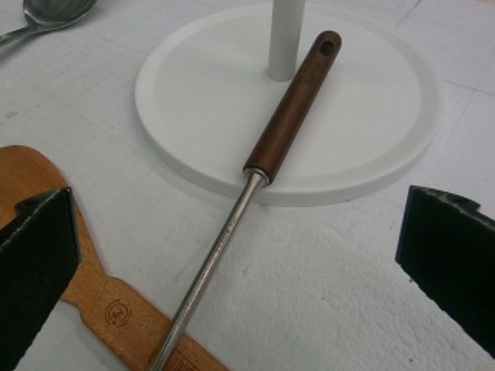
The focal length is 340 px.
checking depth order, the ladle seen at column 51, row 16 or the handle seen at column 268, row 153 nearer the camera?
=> The handle sits closer.
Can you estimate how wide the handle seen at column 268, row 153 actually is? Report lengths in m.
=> I'd estimate 0.016 m.
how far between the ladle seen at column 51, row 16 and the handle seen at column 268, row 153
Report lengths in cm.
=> approx 27.1 cm
